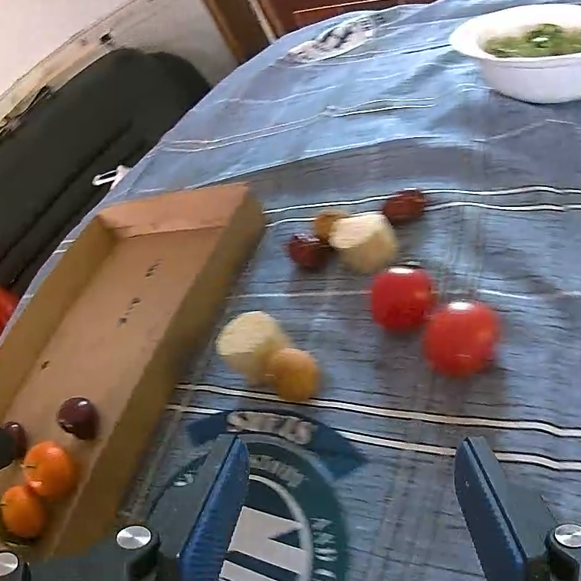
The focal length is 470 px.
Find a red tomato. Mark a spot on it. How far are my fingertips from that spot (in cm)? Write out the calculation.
Where the fingertips would meet: at (351, 454), depth: about 12.9 cm
Red tomato: at (461, 333), depth: about 19.8 cm
Forward = object depth - fingertip depth = 19.8 - 12.9 = 6.9 cm
Right of the fingertips: about 4.7 cm
Down from the fingertips: about -3.2 cm
Straight-line distance = sqrt(forward^2 + right^2 + down^2) = sqrt(6.9^2 + 4.7^2 + (-3.2)^2) = 8.9 cm
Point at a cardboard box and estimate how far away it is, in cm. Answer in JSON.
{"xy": [112, 326], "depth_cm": 33.9}
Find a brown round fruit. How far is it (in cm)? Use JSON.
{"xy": [77, 413], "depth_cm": 26.2}
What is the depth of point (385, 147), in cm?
33.9
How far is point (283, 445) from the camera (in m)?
0.223
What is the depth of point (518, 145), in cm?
29.4
